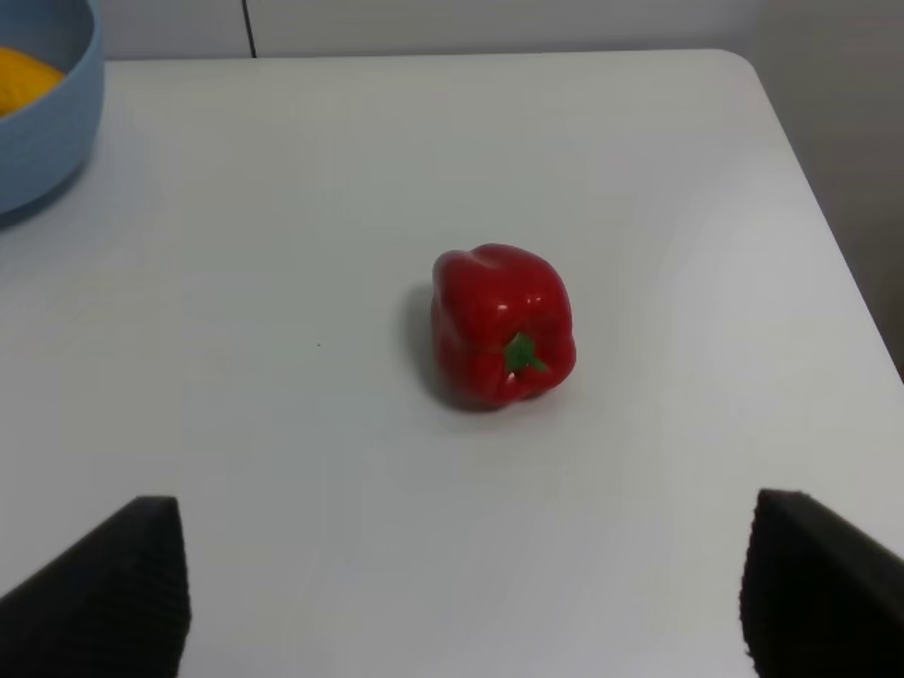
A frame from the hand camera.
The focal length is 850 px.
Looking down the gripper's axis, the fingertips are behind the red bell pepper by 304 mm.
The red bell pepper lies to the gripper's right.
